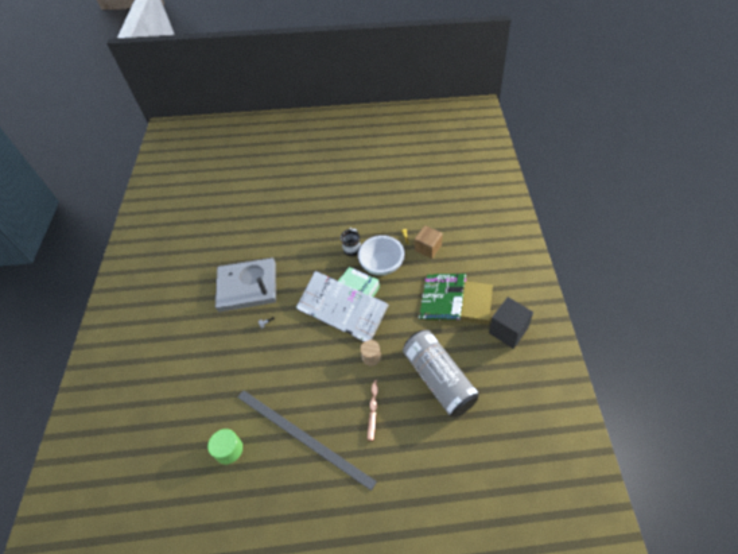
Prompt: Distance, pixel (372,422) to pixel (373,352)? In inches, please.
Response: 4.1

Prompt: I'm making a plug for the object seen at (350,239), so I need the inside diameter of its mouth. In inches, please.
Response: 1.2

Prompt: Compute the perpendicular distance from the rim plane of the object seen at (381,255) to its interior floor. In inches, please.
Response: 1.0

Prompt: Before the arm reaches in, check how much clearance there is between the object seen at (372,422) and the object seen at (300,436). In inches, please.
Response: 1.5

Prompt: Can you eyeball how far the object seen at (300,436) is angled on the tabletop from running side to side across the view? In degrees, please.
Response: 35

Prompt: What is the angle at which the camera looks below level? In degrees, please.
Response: 56

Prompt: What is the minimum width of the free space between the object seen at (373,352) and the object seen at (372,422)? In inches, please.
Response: 1.1

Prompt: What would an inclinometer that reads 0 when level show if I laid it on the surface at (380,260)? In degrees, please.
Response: 1

